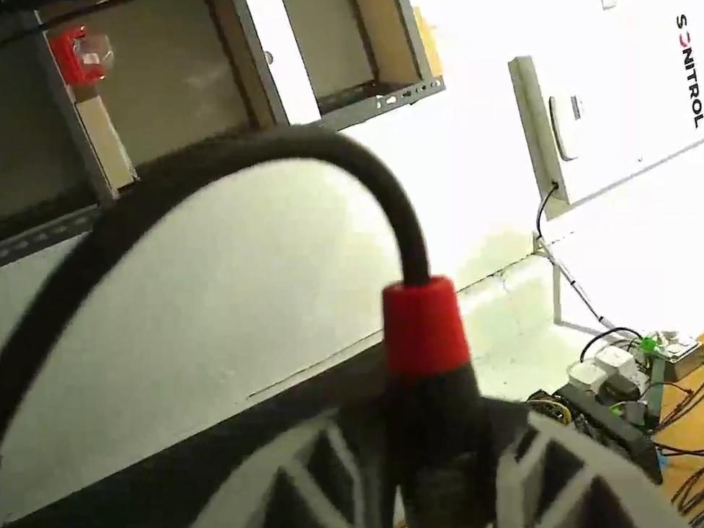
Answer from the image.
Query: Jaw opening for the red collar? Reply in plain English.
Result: Approximately 13 millimeters.
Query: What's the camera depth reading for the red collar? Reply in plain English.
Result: That's 112 millimeters.
